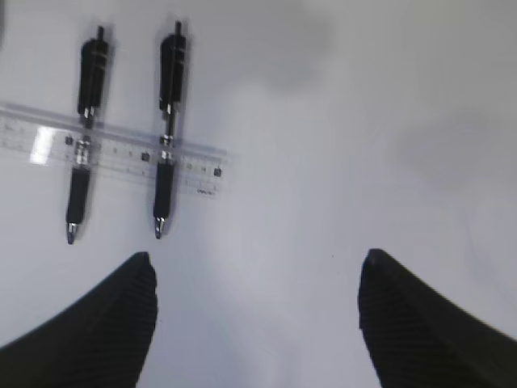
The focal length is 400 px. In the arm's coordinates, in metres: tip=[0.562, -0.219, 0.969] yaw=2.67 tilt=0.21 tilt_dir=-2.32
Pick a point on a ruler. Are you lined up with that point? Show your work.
Ruler: at (36, 135)
Spot straight below the gripper: (237, 162)
Gap right in the image ~ -0.137 m
Gap up in the image ~ 0.020 m
Image right, in the arm's axes = (cos(yaw), sin(yaw)) = (cos(2.67), sin(2.67)) = (-0.891, 0.454)
Image up, in the arm's axes = (-sin(yaw), cos(yaw)) = (-0.454, -0.891)
Move = gap right * image right + gap up * image up = -0.137 * (-0.891, 0.454) + 0.020 * (-0.454, -0.891) = (0.113, -0.080) m
Goal = tip + move = (0.562, -0.219) + (0.113, -0.080) = (0.675, -0.299) m
Length of the move = sqrt(0.113**2 + (-0.080)**2) = 0.138 m
Lined up (within 0.02 m)? 0.138 >= 0.02, so no
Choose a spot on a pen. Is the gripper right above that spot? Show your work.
Pen: at (173, 46)
Spot straight below the gripper: (237, 162)
Gap right in the image ~ -0.043 m
Gap up in the image ~ 0.079 m
Image right, in the arm's axes = (cos(yaw), sin(yaw)) = (cos(2.67), sin(2.67)) = (-0.891, 0.454)
Image up, in the arm's axes = (-sin(yaw), cos(yaw)) = (-0.454, -0.891)
Move = gap right * image right + gap up * image up = -0.043 * (-0.891, 0.454) + 0.079 * (-0.454, -0.891) = (0.002, -0.090) m
Goal = tip + move = (0.562, -0.219) + (0.002, -0.090) = (0.564, -0.309) m
Length of the move = sqrt(0.002**2 + (-0.090)**2) = 0.090 m
Lined up (within 0.02 m)? 0.090 >= 0.02, so no
